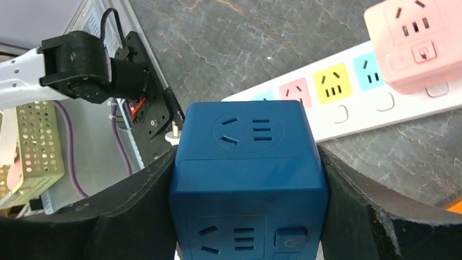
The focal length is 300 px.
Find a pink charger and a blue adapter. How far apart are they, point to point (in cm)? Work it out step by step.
Pink charger: at (426, 45), depth ≈ 19.7 cm
Blue adapter: at (248, 192), depth ≈ 10.6 cm
Gap in the image plane ≈ 13.6 cm
Depth gap = 19.7 - 10.6 = 9.1 cm
Total distance = √(gap in the image plane² + depth gap²) = √(13.6² + 9.1²) = 16.4 cm
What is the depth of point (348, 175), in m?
0.103
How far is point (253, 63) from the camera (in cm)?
39.1
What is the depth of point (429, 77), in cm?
21.4
